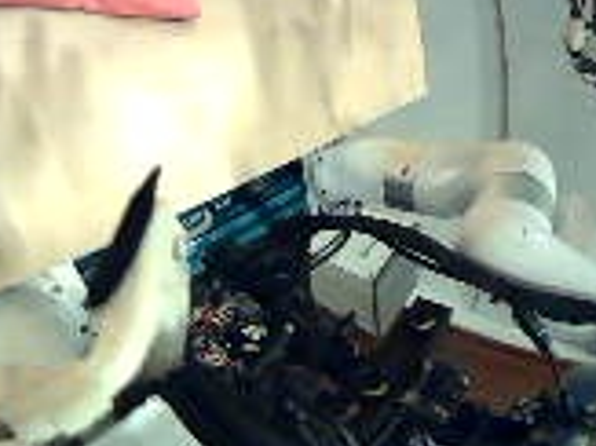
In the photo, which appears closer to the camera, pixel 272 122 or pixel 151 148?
pixel 151 148

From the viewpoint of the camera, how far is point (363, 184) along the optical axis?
0.382 m

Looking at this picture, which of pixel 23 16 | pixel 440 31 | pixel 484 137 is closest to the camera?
pixel 23 16

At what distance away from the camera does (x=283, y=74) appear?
284 millimetres

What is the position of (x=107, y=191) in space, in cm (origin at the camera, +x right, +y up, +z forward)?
(-15.6, 1.7, 19.8)

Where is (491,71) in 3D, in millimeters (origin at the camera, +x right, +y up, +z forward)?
(718, 477, 778)

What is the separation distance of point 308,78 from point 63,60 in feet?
0.890

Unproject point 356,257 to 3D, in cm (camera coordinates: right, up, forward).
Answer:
(25.3, -15.6, 123.7)

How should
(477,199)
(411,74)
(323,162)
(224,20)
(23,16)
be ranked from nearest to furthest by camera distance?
(23,16) → (224,20) → (477,199) → (323,162) → (411,74)

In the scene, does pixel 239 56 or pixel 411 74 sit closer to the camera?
pixel 239 56

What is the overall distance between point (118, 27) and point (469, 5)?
1.086 m

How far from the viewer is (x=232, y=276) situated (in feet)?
1.127

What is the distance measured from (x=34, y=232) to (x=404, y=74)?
0.623 metres

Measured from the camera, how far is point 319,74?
0.326 metres

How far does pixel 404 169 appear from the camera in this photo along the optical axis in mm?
335

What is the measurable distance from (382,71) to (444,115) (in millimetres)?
717

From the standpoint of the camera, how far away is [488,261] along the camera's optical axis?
23.1 centimetres

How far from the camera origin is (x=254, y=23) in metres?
0.235

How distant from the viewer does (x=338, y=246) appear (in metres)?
0.521

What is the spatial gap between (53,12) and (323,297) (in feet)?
4.874

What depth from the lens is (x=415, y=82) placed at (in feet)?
1.775

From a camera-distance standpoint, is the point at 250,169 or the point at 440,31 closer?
the point at 250,169

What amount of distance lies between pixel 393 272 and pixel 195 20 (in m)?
1.200
